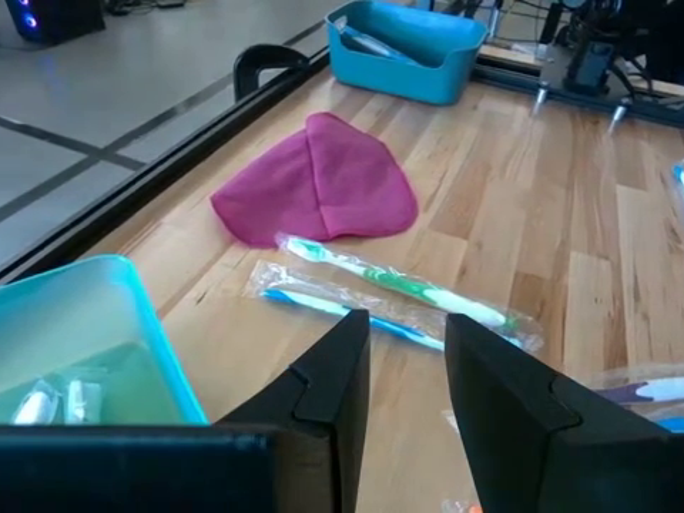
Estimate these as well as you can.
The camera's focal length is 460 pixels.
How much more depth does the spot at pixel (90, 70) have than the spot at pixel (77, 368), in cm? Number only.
262.7
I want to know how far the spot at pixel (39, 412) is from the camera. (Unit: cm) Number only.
23.3
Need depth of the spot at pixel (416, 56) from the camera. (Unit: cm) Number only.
69.8
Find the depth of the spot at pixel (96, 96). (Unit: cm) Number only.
267.1
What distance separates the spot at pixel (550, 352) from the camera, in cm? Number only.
31.7
